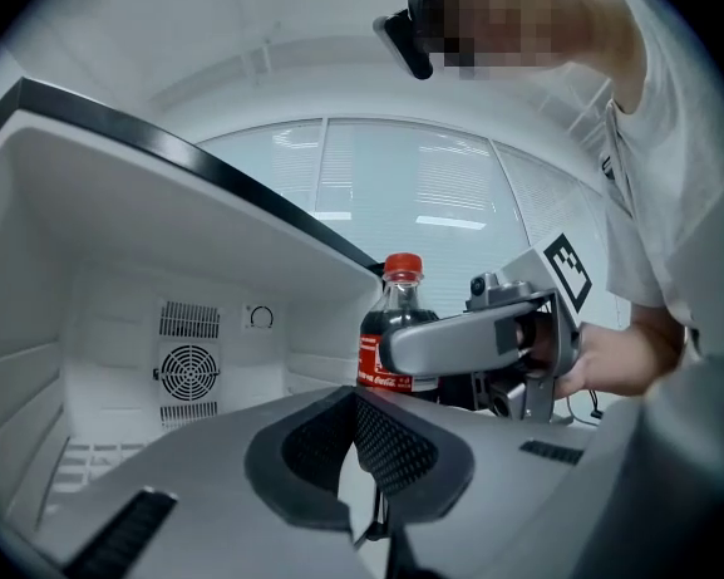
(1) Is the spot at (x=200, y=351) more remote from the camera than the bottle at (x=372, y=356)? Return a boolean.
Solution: True
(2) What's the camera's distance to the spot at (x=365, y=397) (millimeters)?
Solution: It's roughly 92 mm from the lens.
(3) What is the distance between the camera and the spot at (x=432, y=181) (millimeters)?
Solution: 830 mm, roughly.
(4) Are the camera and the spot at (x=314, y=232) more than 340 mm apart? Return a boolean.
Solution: False
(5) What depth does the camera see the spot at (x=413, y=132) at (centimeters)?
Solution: Around 92.1 cm.
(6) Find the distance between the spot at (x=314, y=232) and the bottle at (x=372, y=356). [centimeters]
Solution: Around 11.7 cm, point to point.
